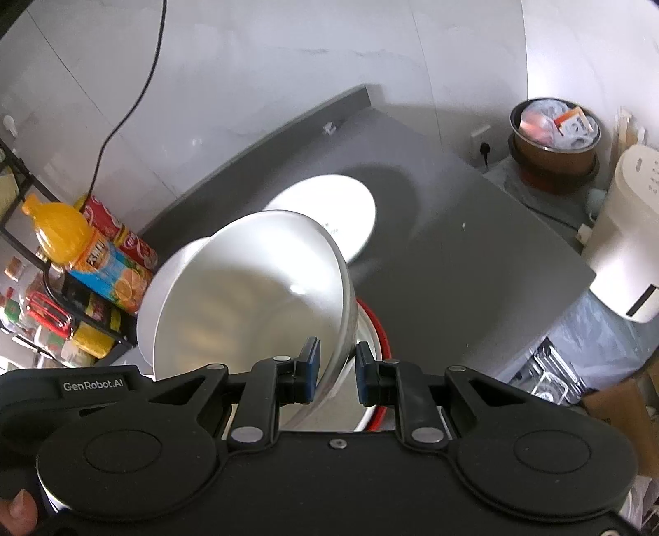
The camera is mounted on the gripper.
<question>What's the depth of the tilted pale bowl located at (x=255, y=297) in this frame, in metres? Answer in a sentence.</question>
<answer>The tilted pale bowl located at (x=255, y=297) lies at roughly 0.204 m from the camera.</answer>
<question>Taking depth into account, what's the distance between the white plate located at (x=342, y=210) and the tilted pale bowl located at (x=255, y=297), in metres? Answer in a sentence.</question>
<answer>The Euclidean distance from the white plate located at (x=342, y=210) to the tilted pale bowl located at (x=255, y=297) measures 0.222 m.</answer>
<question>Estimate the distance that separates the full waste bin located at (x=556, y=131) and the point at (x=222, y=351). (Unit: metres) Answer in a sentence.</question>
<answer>The direct distance between the full waste bin located at (x=556, y=131) and the point at (x=222, y=351) works out to 0.752 m.</answer>
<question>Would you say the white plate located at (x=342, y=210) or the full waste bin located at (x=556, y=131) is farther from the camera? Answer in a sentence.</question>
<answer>Comparing how far the white plate located at (x=342, y=210) and the full waste bin located at (x=556, y=131) are from the camera, the farther is the full waste bin.</answer>
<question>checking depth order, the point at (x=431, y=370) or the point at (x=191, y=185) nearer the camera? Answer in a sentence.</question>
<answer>In the comparison between the point at (x=431, y=370) and the point at (x=191, y=185), the closer to the camera is the point at (x=431, y=370).</answer>
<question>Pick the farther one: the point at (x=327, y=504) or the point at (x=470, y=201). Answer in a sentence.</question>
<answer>For the point at (x=327, y=504) versus the point at (x=470, y=201), the deeper object is the point at (x=470, y=201).</answer>
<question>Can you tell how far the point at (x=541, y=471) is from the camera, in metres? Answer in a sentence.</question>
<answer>The range from the camera to the point at (x=541, y=471) is 0.037 m.</answer>
